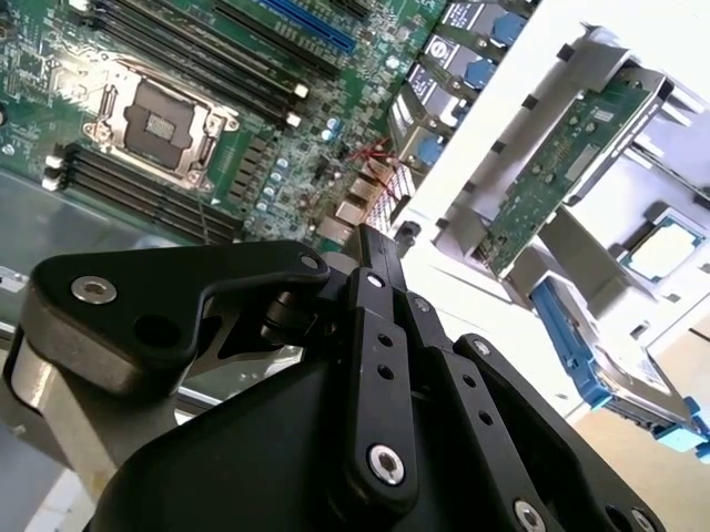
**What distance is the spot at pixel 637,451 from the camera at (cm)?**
~189.6 centimeters

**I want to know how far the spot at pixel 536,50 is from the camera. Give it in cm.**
~16.3 centimeters

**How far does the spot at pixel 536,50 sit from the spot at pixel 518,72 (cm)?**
~0.9 centimeters

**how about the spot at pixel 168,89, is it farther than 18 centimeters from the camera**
yes

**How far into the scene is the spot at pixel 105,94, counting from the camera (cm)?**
~31.0 centimeters

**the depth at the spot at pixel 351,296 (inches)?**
~4.1 inches

